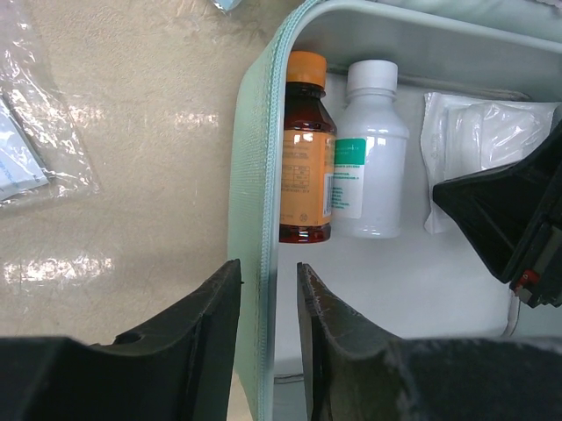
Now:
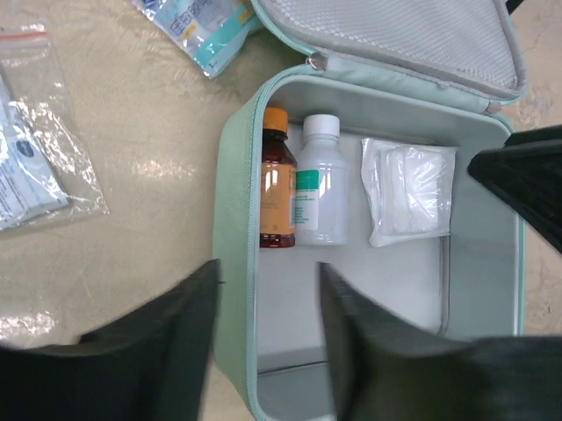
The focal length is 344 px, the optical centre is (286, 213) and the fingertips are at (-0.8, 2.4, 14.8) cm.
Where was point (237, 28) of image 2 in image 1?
out of view
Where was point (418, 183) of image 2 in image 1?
[496, 153]
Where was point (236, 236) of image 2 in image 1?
[250, 228]
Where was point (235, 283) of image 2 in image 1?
[250, 283]
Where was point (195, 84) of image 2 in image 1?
[205, 21]
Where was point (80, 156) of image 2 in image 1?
[60, 121]
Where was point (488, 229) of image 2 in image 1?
out of view
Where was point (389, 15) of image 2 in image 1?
out of view
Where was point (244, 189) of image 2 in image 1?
[259, 167]
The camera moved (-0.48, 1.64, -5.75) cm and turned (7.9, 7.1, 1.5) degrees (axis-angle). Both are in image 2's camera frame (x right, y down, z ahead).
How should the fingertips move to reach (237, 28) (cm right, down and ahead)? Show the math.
Same point in image 1: out of view, so can't triangulate
Depth ≈ 25.4 cm
Right of the camera ≈ -3.7 cm
Down from the camera ≈ -13.8 cm
Offset = (right, down, depth) - fingertips = (-3.7, -13.8, 25.4) - (-0.8, 2.4, 14.8) = (-2.9, -16.2, 10.6) cm
Would the fingertips close on that exact spot? no
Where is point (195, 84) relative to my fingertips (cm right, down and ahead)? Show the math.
Same point in image 1: (205, 21)
Lens distortion: small
Without the rotation = (205, 21) rotated by (-7.9, -7.1, -1.5) degrees = (161, 76)
Disparity in x = 161 - 195 = -34 px
Pixels from centre = 161 - 286 = -125 px
Depth = (focal length · move right - pixels from centre · move ahead) / disparity = (344 · (-0.48) - (-125) · (-5.75)) / (-34) = (-165.12 - 718.75) / (-34) = -883.87 / (-34) = 26.0 cm
Right of the camera = (x - centre x) · depth / focal length = (195 - 286) · 26.0 / 344 = -6.9 cm
Down from the camera = (y - centre y) · depth / focal length = (84 - 213) · 26.0 / 344 = -9.8 cm
Offset = (right, down, depth) - fingertips = (-6.9, -9.8, 26.0) - (-0.8, 2.4, 14.8) = (-6.1, -12.2, 11.2) cm
Would the fingertips close on that exact spot? no
